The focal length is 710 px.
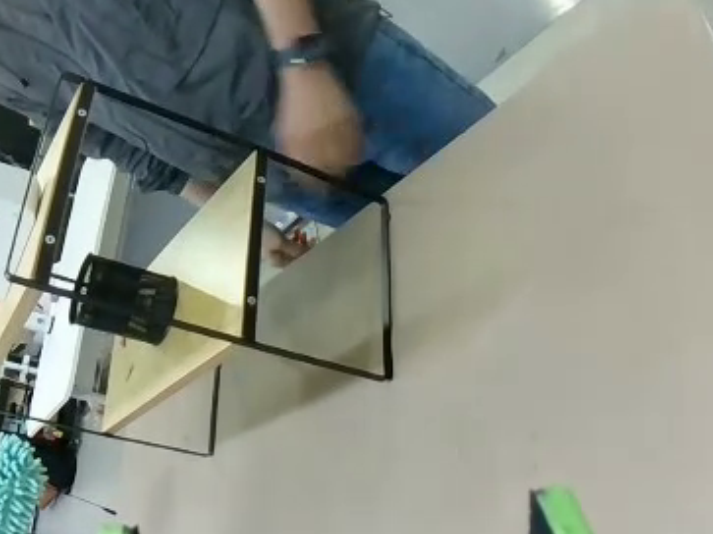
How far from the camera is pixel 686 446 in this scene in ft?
1.31

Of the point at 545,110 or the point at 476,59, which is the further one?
the point at 476,59

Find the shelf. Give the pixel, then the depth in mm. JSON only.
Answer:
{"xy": [220, 277], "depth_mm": 654}

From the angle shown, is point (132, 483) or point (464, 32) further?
point (464, 32)

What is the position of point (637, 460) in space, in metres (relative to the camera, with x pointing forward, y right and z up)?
(0.425, 0.184, -0.123)

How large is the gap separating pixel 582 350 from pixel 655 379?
6.8cm

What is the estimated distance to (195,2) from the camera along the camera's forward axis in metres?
0.76

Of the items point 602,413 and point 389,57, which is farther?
point 389,57

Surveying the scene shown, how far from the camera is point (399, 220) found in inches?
28.71

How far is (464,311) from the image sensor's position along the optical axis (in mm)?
608

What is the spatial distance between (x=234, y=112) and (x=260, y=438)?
15.88 inches

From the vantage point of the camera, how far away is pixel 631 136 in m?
0.51

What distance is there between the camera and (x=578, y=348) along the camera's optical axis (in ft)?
1.62

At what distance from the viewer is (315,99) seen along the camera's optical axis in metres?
0.76

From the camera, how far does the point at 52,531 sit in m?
4.46

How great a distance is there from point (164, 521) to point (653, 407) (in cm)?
83.0

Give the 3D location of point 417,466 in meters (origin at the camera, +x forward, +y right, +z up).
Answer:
(0.600, 0.054, -0.173)

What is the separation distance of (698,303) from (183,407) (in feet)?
2.77
